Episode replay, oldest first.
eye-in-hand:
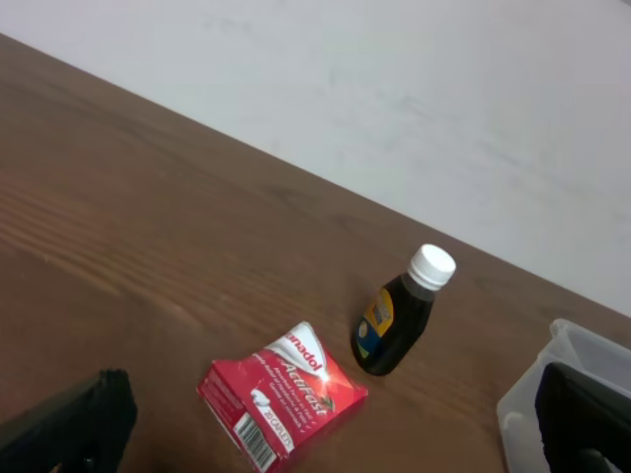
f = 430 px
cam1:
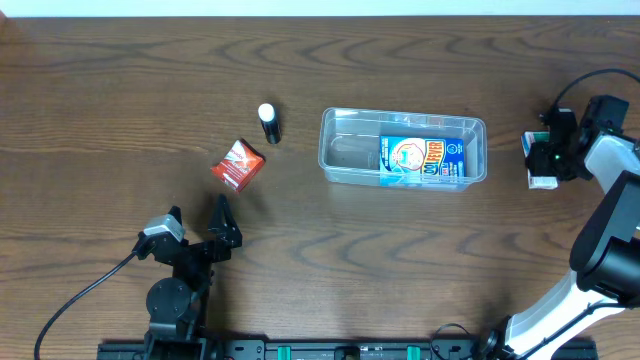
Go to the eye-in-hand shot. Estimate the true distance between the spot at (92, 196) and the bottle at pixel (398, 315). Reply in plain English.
Best guess: 28.8 cm.
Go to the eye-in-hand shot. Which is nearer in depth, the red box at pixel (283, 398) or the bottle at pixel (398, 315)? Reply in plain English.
The red box sits closer.
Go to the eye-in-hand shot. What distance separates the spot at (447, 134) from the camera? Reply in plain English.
56.5 cm from the camera.
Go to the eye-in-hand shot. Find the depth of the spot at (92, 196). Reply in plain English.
Roughly 38.6 cm.
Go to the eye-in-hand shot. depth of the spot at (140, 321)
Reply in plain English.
Around 29.9 cm.
